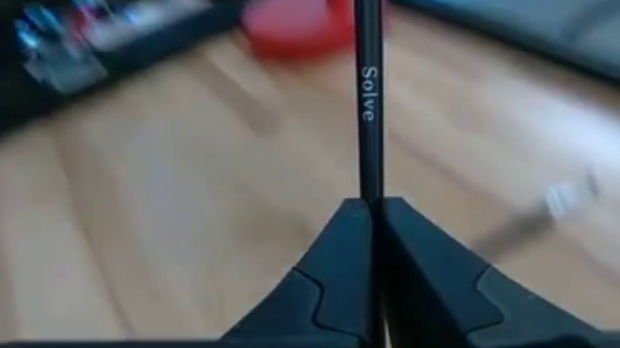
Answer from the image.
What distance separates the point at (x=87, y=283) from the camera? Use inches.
Approximately 13.8 inches.
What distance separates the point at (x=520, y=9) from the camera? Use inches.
Approximately 85.5 inches.
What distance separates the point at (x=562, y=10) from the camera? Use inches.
Approximately 82.1 inches.
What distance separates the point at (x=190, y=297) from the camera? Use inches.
Approximately 12.7 inches.
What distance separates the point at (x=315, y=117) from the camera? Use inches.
Approximately 17.0 inches.
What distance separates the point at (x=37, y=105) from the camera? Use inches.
Approximately 20.9 inches.
